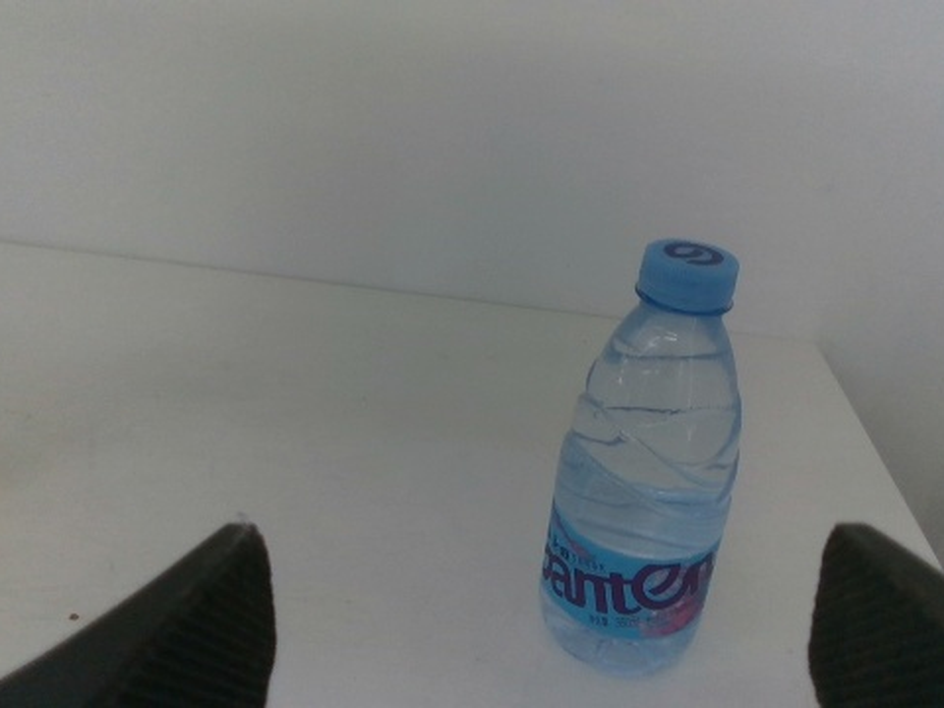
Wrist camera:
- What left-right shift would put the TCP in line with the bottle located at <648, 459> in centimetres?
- Right by 4.4 cm
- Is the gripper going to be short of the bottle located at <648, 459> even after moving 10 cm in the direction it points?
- Yes
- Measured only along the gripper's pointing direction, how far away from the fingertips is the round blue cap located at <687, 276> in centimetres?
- About 17.1 cm
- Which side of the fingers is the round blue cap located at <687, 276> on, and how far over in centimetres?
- Right by 5.2 cm
